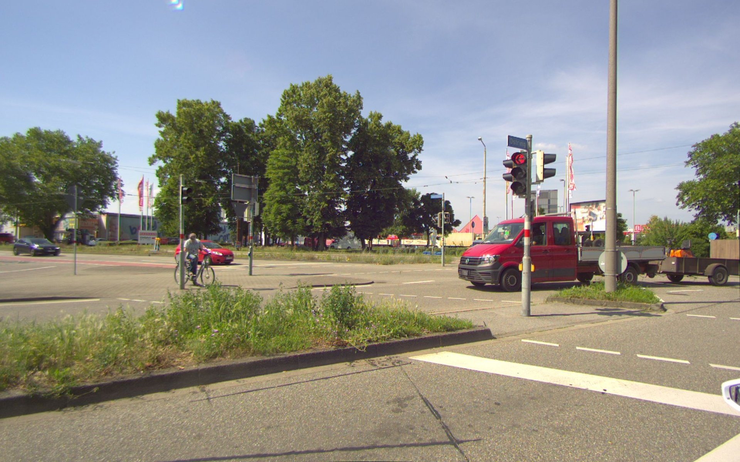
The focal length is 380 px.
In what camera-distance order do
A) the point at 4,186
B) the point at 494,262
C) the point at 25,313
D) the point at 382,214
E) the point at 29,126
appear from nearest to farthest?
the point at 25,313
the point at 494,262
the point at 382,214
the point at 4,186
the point at 29,126

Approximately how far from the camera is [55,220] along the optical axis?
73567 mm

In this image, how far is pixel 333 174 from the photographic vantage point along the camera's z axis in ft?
150

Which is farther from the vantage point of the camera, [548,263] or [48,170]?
[48,170]

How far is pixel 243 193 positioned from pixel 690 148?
44062 millimetres

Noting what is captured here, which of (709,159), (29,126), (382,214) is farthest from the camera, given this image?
(29,126)

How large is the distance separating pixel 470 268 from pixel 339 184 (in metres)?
40.5

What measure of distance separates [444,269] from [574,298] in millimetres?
10100

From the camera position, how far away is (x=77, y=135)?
76.4 m

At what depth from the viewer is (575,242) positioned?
12.2 metres

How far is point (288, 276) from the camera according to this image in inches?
608

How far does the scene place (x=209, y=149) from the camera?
5790 centimetres

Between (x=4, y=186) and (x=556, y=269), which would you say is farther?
(x=4, y=186)

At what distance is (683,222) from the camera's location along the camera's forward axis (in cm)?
4506

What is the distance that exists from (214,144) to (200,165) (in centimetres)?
644

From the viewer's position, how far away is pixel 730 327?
250 inches

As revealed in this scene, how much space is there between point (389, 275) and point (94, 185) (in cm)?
7909

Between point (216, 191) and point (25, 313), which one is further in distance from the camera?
point (216, 191)

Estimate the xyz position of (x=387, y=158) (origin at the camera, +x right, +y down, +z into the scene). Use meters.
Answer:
(1.87, -9.57, 49.94)

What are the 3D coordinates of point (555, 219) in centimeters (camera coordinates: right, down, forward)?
(582, -44, 1206)

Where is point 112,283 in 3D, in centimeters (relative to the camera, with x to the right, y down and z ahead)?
(-829, 151, 1207)

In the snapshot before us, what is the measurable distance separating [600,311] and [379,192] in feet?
139

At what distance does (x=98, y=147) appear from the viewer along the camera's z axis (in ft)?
246
